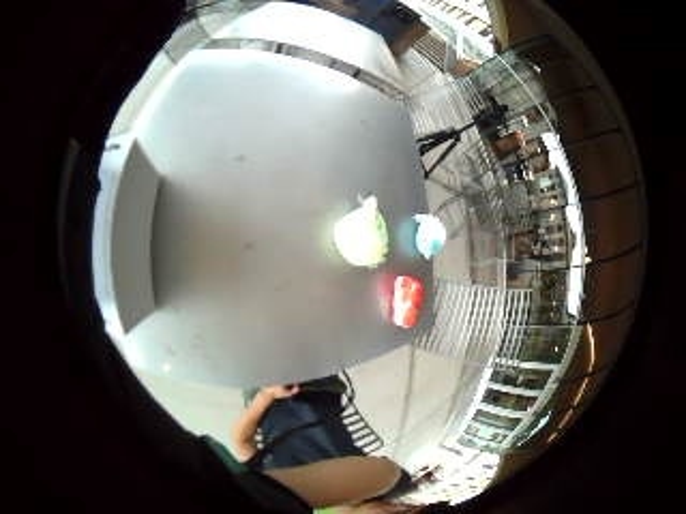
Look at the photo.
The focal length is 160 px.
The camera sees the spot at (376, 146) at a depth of 52.5 centimetres.
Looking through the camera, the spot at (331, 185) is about 42.8 centimetres away.
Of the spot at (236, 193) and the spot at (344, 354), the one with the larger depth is the spot at (344, 354).
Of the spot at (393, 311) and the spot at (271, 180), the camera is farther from the spot at (393, 311).
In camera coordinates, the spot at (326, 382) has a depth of 53.1 centimetres.
